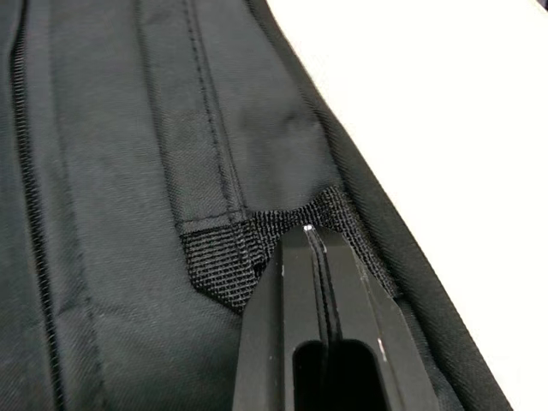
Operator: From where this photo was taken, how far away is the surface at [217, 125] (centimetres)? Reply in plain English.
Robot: Looking through the camera, the surface at [217, 125] is about 11.0 cm away.
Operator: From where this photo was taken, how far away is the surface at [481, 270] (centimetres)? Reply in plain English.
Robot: Looking through the camera, the surface at [481, 270] is about 10.6 cm away.
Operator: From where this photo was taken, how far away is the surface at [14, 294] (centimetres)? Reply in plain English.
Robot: Looking through the camera, the surface at [14, 294] is about 8.4 cm away.
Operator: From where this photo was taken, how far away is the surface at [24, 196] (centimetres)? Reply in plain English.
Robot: Looking through the camera, the surface at [24, 196] is about 9.4 cm away.
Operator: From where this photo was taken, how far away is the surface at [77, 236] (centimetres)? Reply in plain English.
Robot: Looking through the camera, the surface at [77, 236] is about 9.1 cm away.
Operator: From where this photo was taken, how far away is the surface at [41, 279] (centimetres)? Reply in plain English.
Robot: Looking through the camera, the surface at [41, 279] is about 8.5 cm away.
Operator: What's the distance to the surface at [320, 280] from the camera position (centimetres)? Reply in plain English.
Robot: From the lens, the surface at [320, 280] is about 6.9 cm away.
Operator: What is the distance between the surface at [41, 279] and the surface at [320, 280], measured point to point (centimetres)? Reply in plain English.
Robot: The segment joining the surface at [41, 279] and the surface at [320, 280] has a length of 7.1 cm.
